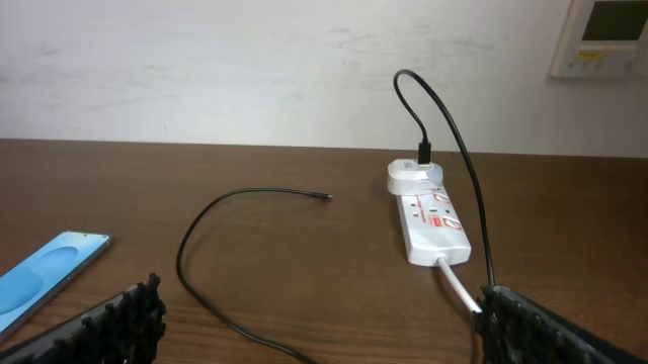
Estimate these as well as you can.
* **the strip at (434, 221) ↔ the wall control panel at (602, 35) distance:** 40.6 cm.
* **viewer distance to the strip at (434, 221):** 37.4 cm.
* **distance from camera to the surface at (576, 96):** 54.1 cm.
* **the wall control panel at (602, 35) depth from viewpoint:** 48.4 cm.
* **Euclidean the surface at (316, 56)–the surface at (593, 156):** 53.0 cm.
